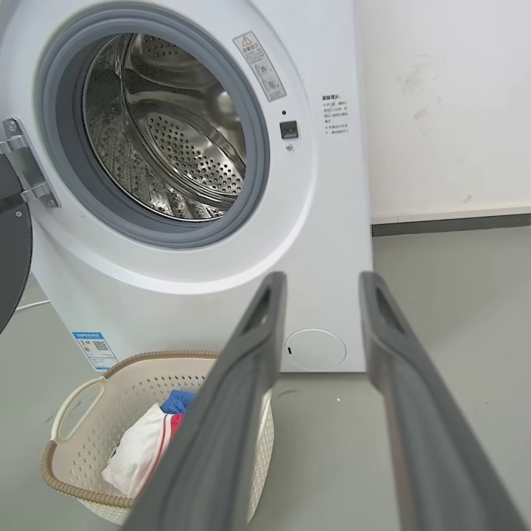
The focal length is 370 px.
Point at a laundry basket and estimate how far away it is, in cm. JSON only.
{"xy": [137, 384], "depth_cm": 63.6}
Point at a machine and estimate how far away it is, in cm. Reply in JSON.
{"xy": [133, 131], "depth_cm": 84.3}
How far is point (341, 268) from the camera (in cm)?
56.5
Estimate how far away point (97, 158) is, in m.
0.61
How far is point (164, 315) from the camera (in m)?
0.66
